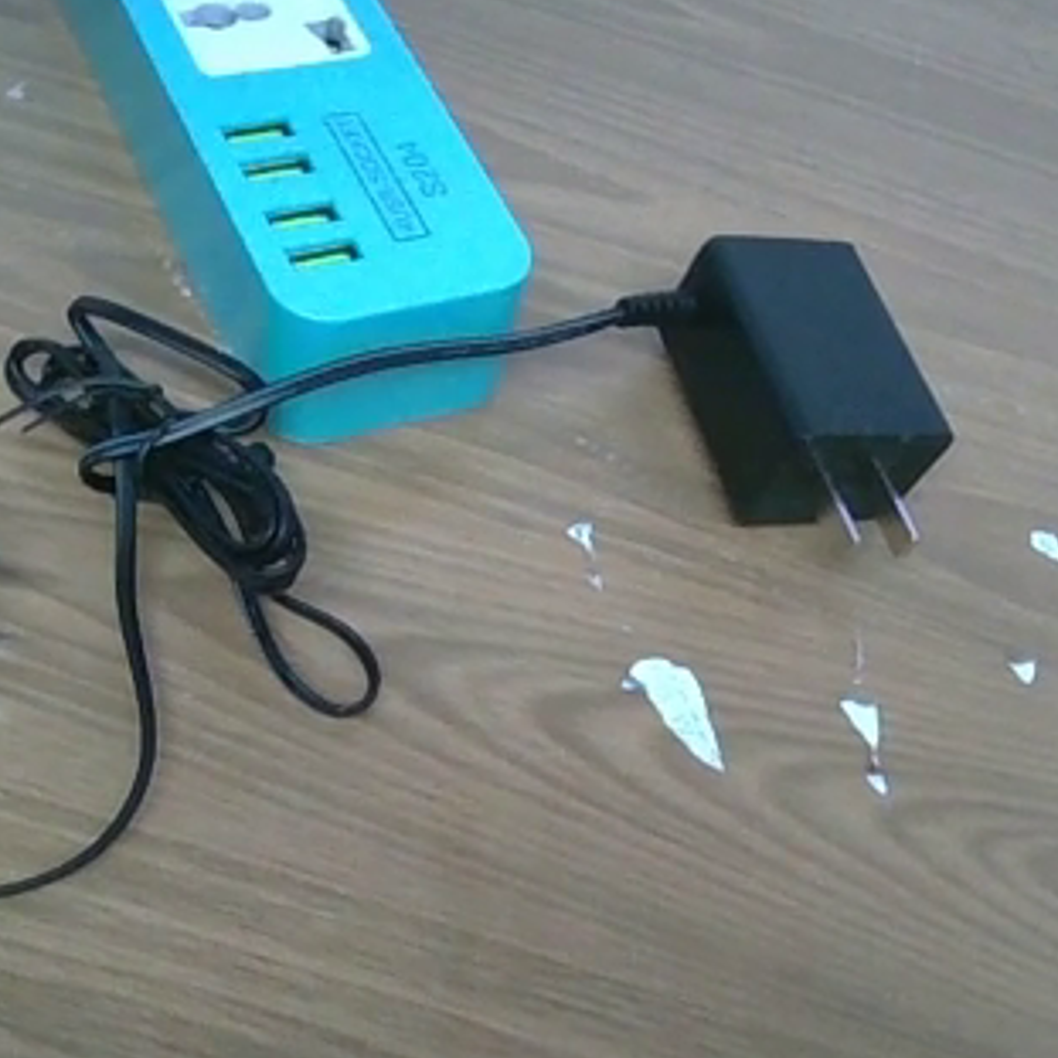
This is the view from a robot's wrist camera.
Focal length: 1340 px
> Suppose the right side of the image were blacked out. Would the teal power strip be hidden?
No.
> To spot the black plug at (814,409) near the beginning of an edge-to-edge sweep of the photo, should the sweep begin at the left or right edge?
Right.
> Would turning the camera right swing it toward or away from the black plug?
Toward.
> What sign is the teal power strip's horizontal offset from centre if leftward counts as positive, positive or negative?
Positive.
